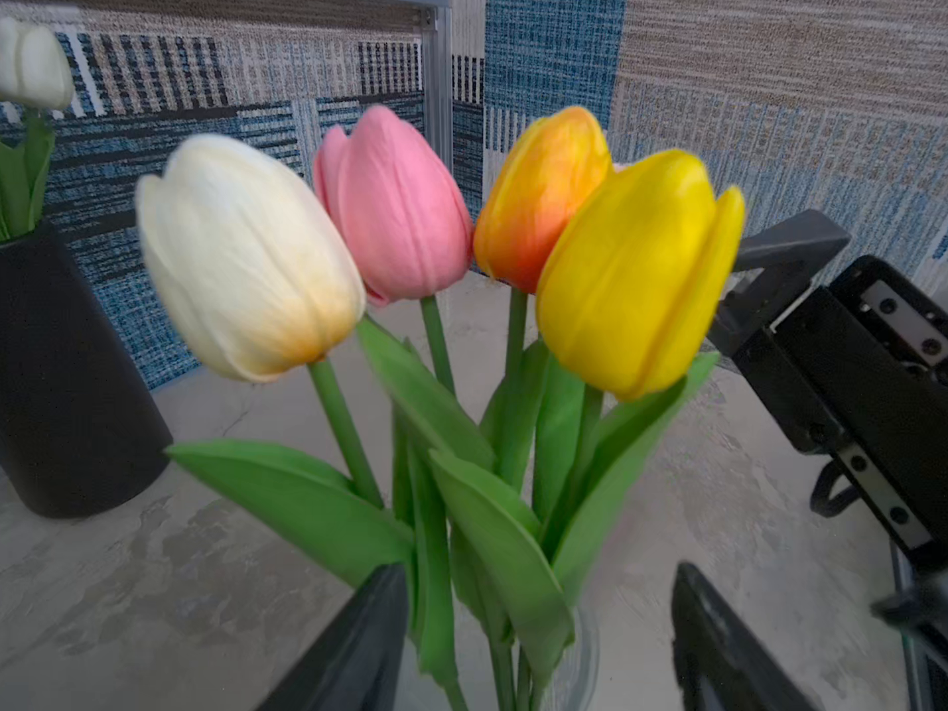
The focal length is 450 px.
<question>Say the black vase is blown rightward. Does it drift toward the edge or the middle of the image?</question>
<answer>the middle</answer>
<question>With x increasing rightward in the image, would sorting the list [the black vase, the pink tulip at [384, 184]] by descending x leave it unchanged?</question>
<answer>no</answer>
<question>Seen from the camera, in which direction would pushing the yellow tulip at [641, 261] sideways first bring it nearer to the white tulip at [251, 267]: right or left?</question>
<answer>left</answer>
<question>If you traced a finger across the picture starting from its right side, would it hit the white tulip at [251, 267] after the yellow tulip at [641, 261]?</question>
<answer>yes</answer>
<question>If a function returns true when its first argument is nearer the camera, does `check(the black vase, the pink tulip at [384, 184])` return true?</question>
<answer>no</answer>
